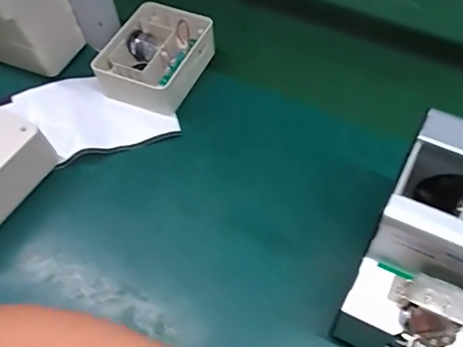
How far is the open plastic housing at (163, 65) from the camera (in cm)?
57.6
